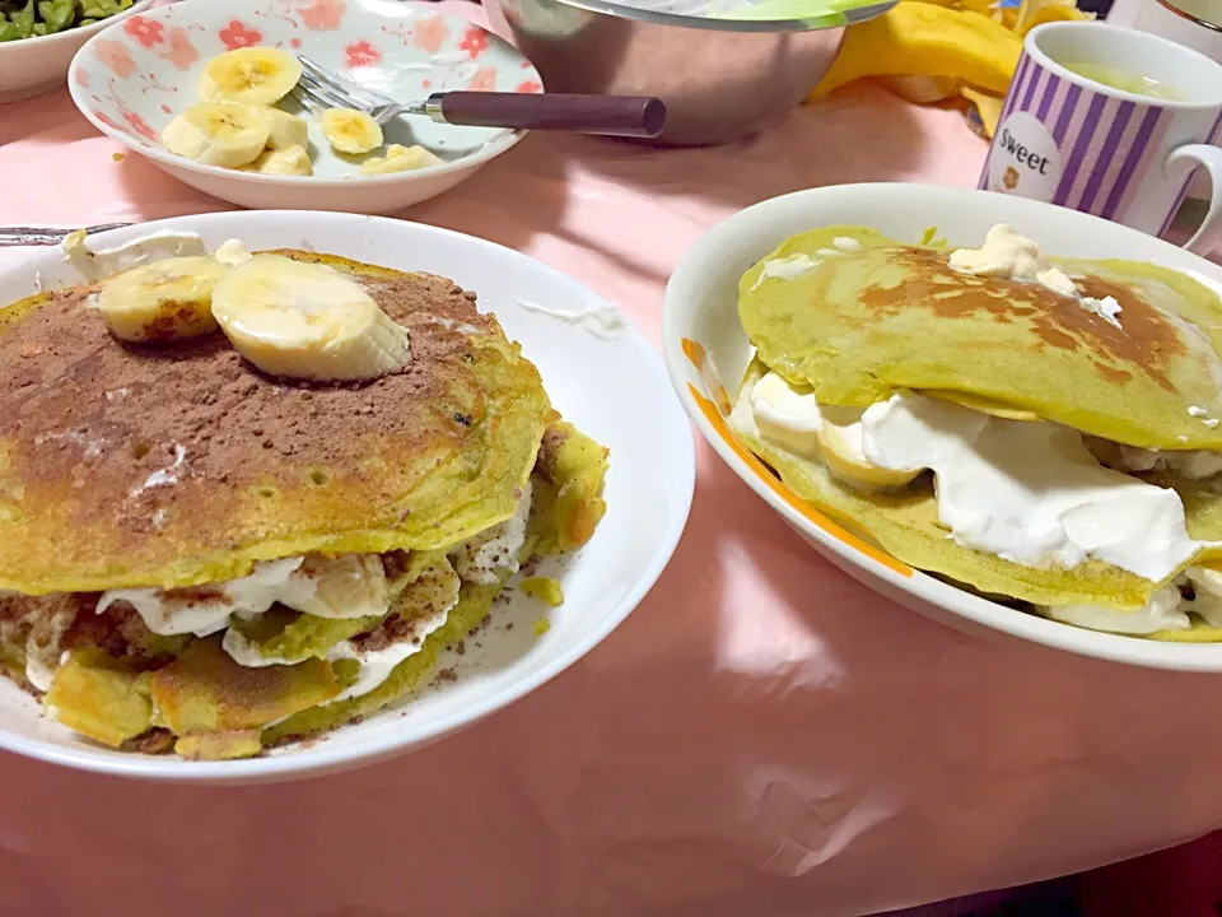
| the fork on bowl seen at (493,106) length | 14.7 cm. |
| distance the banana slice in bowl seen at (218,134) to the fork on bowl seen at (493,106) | 11.3 cm. |
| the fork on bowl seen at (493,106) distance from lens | 51.0 cm. |
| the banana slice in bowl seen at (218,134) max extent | 4.4 cm. |
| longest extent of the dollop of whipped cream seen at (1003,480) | 13.6 cm. |
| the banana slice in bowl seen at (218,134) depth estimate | 51.8 cm. |
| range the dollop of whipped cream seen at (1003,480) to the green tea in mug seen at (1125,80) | 25.9 cm. |
